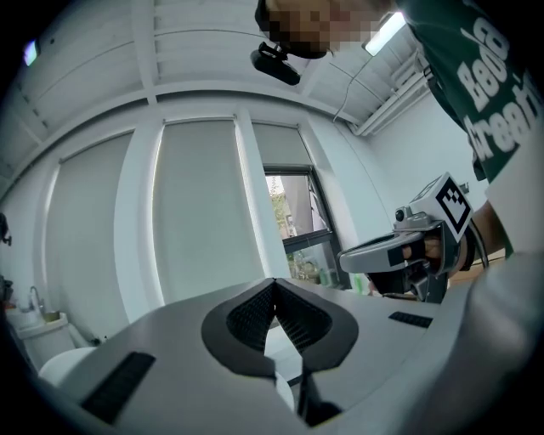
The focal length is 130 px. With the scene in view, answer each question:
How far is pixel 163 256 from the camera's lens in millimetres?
690

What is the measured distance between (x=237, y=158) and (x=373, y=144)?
2.450 m

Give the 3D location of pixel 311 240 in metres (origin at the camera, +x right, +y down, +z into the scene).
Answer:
(0.360, 0.210, 1.162)

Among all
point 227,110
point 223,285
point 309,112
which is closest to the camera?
point 223,285

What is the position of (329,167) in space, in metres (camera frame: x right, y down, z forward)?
(0.582, -0.526, 1.214)

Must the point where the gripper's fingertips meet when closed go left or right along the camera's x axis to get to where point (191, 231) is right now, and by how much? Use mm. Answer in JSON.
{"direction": "left", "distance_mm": 568}

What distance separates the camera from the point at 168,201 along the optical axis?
782 millimetres

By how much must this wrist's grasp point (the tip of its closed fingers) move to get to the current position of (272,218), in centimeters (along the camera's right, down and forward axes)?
(-1.2, -5.1, 70.8)

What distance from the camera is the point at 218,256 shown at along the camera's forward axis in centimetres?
81.4

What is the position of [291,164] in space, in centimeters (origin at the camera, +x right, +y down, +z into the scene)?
(19.6, -56.1, 126.0)

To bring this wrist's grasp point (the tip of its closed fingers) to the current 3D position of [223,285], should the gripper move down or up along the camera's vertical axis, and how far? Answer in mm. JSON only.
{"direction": "down", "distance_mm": 401}

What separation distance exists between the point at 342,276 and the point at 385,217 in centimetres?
94.6

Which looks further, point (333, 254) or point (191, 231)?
point (333, 254)

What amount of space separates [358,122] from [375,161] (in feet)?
2.391

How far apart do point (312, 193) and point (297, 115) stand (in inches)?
38.74

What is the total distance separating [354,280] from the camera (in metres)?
1.101

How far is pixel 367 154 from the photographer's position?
164.4cm

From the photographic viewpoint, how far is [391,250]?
0.355 feet

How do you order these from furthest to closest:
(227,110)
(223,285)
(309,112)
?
1. (309,112)
2. (227,110)
3. (223,285)

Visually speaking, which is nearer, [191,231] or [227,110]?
[191,231]

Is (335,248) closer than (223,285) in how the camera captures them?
No

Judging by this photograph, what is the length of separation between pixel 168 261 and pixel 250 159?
0.918 metres

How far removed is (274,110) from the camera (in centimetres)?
117.9

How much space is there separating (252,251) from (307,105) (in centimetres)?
194.5

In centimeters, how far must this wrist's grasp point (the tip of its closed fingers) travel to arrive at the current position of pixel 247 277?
83.4

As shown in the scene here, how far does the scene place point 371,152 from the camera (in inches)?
68.28

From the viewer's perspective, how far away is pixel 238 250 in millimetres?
868
